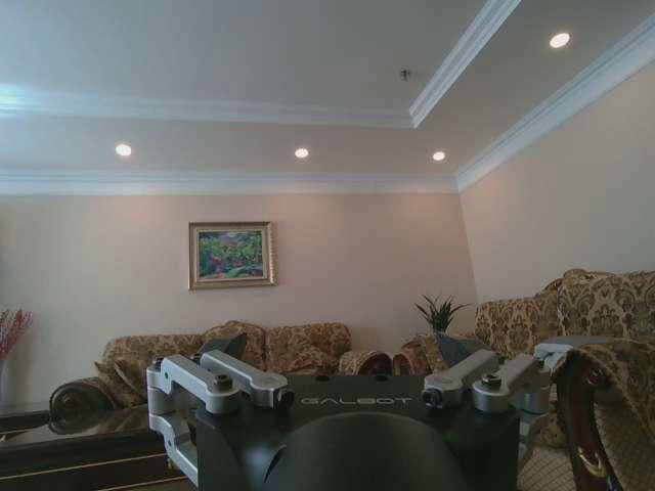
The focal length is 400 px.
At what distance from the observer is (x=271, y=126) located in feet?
10.535

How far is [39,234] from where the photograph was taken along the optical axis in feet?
11.355

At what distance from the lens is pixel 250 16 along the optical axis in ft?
7.413

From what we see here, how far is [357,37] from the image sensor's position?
248.5 centimetres

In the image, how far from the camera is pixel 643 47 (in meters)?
2.485

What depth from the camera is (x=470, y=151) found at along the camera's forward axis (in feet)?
13.127

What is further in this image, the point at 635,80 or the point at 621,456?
the point at 635,80

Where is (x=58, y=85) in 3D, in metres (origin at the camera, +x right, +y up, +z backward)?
(-1.758, 1.098, -2.658)

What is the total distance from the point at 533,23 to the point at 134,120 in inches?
107.78

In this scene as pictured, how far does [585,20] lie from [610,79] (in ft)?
1.852

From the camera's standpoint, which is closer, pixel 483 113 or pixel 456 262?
pixel 483 113

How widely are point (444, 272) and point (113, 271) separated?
323.3cm

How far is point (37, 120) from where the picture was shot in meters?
2.846

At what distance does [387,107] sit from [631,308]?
2.257m

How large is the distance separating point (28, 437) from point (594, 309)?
2.556 m

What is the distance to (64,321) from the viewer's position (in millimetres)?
3334

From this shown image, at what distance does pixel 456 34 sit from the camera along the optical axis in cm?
254.0

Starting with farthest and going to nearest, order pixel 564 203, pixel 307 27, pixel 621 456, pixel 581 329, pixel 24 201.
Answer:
1. pixel 24 201
2. pixel 564 203
3. pixel 307 27
4. pixel 581 329
5. pixel 621 456

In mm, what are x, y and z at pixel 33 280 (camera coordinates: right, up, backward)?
(-2434, -272, -3356)

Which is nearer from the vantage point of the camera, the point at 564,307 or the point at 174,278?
the point at 564,307

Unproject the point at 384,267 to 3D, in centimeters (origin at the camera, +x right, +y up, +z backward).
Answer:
(64.8, -19.3, -410.1)

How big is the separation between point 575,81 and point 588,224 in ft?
3.497

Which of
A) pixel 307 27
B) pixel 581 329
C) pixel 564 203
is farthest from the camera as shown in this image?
pixel 564 203
